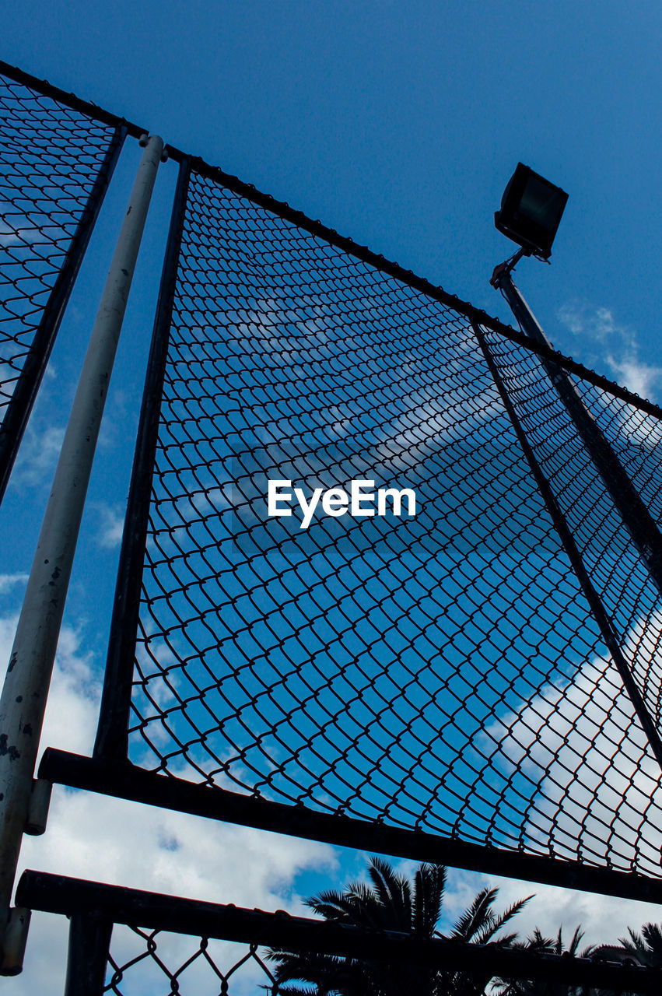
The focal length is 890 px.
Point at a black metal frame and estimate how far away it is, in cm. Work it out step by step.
Location: (138, 507)
Endpoints: (109, 756), (183, 159)
Size in pixels = sqrt((183 - 109)^2 + (756 - 159)^2) = 602 px
Actual size ≈ 126.6 cm
Depth = focal length * actual size / size in pixels = 890 * 126.6 / 602 = 187.2 cm
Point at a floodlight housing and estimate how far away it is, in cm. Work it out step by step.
Location: (530, 212)
Endpoints: (523, 163), (534, 255)
Size in pixels = sqrt((534 - 523)^2 + (255 - 163)^2) = 93 px
Actual size ≈ 44.2 cm
Depth = focal length * actual size / size in pixels = 890 * 44.2 / 93 = 423.0 cm
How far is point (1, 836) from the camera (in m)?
1.532
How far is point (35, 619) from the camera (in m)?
1.706
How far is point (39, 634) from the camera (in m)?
1.693
